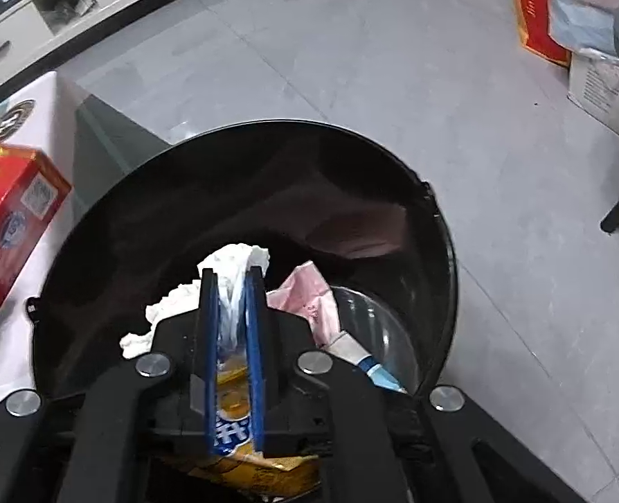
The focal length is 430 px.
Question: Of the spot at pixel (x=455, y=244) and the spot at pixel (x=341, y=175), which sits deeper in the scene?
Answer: spot at pixel (x=455, y=244)

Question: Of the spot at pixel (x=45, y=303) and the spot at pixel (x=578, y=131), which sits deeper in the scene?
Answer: spot at pixel (x=578, y=131)

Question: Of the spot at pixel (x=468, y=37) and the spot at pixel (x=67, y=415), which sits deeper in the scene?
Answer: spot at pixel (x=468, y=37)

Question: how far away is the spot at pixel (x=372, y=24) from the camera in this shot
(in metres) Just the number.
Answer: 1.066

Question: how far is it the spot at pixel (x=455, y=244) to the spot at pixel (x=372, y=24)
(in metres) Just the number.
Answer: 0.738

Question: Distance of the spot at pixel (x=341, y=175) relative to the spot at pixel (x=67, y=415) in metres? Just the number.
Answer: 0.213

